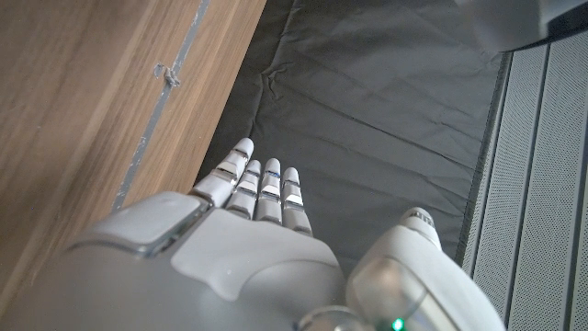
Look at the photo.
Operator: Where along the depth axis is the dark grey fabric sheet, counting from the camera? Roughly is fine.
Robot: approximately 627 millimetres
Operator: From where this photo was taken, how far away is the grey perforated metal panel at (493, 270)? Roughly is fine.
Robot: approximately 1121 millimetres
